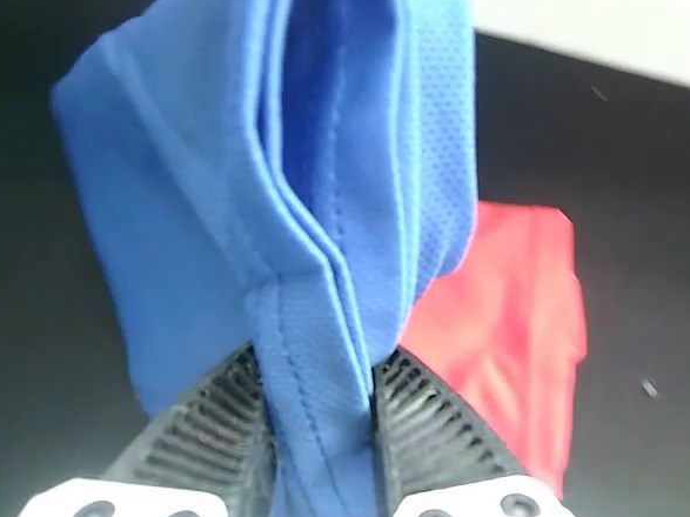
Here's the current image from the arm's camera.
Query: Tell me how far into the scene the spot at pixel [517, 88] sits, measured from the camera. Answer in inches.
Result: 15.8 in
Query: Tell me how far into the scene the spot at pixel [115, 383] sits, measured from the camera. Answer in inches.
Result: 11.0 in
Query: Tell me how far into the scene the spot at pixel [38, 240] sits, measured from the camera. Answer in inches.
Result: 11.3 in
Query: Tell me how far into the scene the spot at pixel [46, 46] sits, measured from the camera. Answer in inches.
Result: 12.3 in
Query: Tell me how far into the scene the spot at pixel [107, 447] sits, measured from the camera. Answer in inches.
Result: 10.7 in
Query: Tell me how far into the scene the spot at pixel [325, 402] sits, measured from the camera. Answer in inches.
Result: 4.3 in
